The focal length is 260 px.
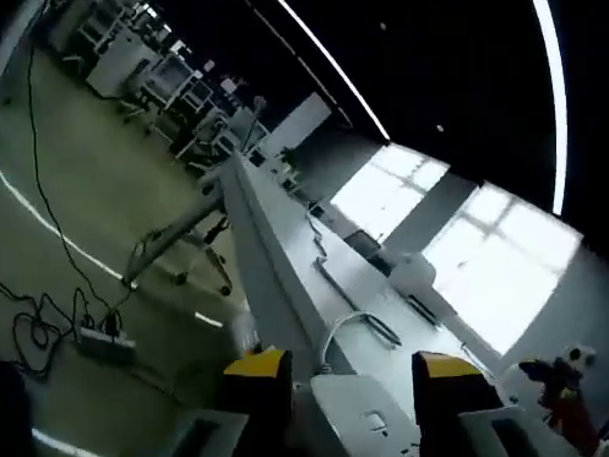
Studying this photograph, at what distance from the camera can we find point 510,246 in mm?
2141

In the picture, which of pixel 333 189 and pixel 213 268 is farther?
pixel 333 189

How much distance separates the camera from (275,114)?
17.681 feet

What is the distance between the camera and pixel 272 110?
5327mm

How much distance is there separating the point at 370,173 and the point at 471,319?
3102mm

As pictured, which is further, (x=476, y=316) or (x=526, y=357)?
(x=476, y=316)

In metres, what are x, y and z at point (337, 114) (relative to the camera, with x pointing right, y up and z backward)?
(0.697, 2.665, -5.575)

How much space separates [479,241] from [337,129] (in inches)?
184.06

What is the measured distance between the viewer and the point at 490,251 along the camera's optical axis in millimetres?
2290

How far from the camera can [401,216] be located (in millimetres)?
3468

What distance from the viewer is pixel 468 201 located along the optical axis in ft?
9.138

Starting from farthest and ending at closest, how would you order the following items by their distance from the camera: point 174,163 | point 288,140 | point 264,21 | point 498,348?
point 288,140 > point 264,21 > point 174,163 > point 498,348

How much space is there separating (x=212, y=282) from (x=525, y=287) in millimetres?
2802

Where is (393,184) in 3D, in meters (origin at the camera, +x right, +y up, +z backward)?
(1.427, 0.722, -3.933)

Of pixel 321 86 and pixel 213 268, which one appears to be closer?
pixel 213 268

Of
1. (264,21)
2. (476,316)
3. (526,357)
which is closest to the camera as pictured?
(526,357)

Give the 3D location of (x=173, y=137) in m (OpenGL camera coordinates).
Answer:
(-1.900, 1.258, -3.151)

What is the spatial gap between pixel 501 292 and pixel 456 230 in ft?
3.258

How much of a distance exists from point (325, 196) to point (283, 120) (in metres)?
1.974

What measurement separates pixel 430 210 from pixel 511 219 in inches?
43.99

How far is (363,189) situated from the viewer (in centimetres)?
436.7

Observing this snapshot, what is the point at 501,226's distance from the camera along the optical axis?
2.329 m

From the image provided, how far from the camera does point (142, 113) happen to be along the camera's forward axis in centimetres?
302.7
